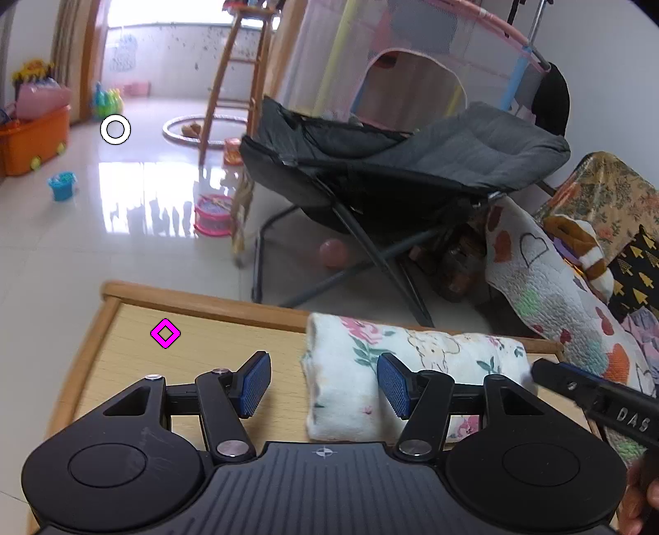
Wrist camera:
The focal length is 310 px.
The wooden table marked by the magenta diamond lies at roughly 7.8 inches from the camera.
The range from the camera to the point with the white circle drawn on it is 67.9 inches.
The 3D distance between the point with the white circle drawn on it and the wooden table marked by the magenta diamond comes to 96.5 inches.
